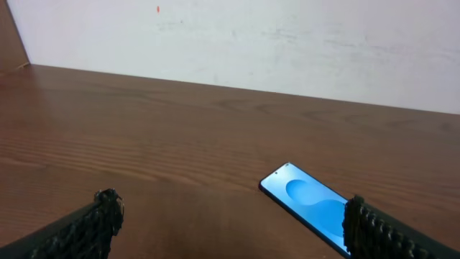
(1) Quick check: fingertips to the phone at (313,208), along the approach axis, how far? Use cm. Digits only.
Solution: 15.4
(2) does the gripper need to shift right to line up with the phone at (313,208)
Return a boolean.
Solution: True
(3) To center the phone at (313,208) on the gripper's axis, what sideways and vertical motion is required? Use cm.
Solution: 10.5 to the right, then 15.1 down
